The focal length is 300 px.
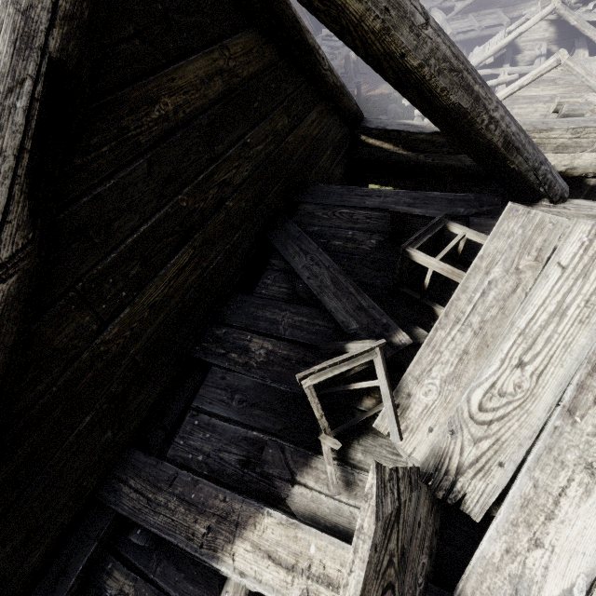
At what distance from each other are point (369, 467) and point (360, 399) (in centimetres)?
46

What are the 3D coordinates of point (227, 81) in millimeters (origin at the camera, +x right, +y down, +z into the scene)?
(-599, -1843, 2537)

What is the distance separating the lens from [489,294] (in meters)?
1.95

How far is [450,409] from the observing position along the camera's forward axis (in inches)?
70.9

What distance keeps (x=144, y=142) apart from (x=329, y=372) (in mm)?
1936

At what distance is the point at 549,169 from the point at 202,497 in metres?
4.48

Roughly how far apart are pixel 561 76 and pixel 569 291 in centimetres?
1805

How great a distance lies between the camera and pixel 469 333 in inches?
75.1

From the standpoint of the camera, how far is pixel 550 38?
21.6 metres

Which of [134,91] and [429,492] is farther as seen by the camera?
[134,91]

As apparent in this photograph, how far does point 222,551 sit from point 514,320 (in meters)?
2.26

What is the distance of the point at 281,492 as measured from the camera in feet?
6.59

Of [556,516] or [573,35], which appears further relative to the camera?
[573,35]

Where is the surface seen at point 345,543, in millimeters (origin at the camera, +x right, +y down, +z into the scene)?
(279, 1428, 1734)

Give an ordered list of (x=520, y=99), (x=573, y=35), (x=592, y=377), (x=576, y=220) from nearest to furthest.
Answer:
(x=592, y=377)
(x=576, y=220)
(x=520, y=99)
(x=573, y=35)

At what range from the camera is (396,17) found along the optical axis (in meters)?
1.96

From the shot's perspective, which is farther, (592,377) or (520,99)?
(520,99)

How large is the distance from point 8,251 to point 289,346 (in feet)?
6.27

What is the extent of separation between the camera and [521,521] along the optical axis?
1.44m

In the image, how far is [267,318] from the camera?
2.85 meters

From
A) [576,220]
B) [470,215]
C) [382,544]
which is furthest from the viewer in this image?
[470,215]

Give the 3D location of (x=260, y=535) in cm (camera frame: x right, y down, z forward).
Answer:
(-23, 147, 184)

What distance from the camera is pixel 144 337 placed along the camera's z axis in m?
2.28
